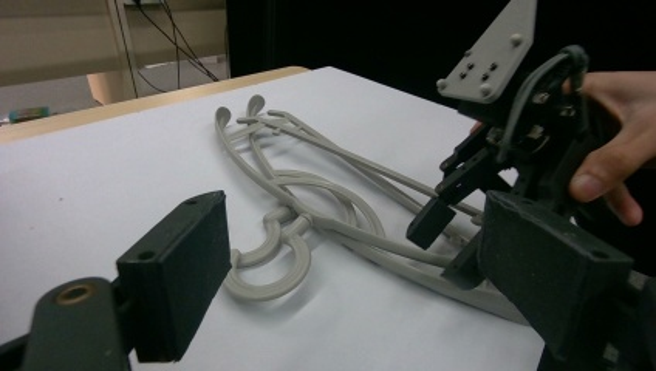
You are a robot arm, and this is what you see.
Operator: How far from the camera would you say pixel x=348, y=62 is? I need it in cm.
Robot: 125.4cm
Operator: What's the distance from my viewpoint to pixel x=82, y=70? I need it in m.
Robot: 1.440m
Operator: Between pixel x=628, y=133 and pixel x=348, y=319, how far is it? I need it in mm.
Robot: 201mm
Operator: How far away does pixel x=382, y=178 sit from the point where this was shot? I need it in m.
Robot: 0.354m
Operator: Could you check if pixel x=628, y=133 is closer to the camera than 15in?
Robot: yep
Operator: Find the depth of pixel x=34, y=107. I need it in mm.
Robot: 1723mm
